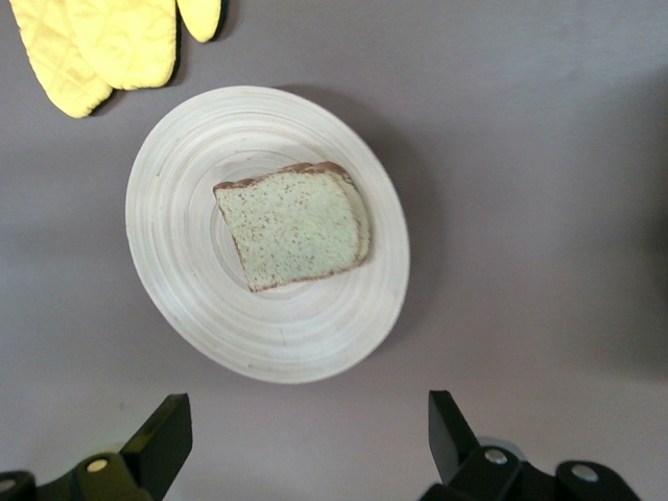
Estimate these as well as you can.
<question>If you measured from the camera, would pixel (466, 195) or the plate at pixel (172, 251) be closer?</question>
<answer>pixel (466, 195)</answer>
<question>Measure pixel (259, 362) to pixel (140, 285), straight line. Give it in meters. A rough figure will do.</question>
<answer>0.18 m</answer>
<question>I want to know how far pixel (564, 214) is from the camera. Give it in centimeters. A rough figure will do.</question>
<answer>34 cm</answer>
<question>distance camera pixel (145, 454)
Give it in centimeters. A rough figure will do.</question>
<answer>11 cm</answer>
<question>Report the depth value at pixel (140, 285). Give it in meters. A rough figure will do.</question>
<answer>0.49 m</answer>
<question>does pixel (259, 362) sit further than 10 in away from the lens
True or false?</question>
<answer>true</answer>
